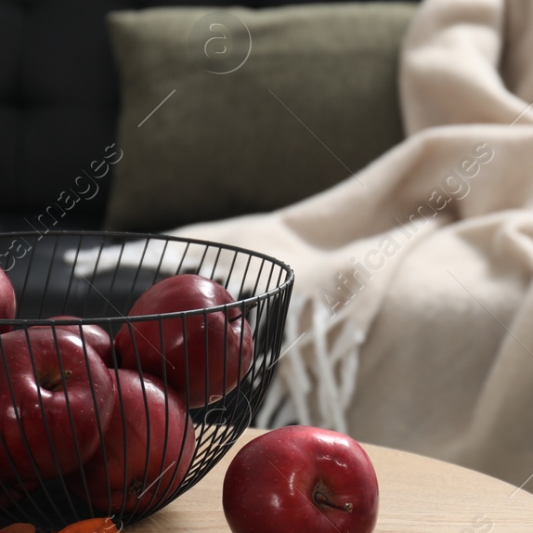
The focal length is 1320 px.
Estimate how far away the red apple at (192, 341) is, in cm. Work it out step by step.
Edges: (134, 303), (248, 370)
Real span ~ 6.8 cm
Apparent span = sqrt((248 - 134)**2 + (370 - 303)**2) = 132 px
Depth = focal length * real span / apparent span = 1320 * 6.8 / 132 = 68.0 cm
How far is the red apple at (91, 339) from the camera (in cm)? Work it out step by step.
Edges: (52, 317), (114, 365)
Real span ~ 4.0 cm
Apparent span = sqrt((114 - 52)**2 + (365 - 317)**2) = 78 px
Depth = focal length * real span / apparent span = 1320 * 4.0 / 78 = 67.7 cm
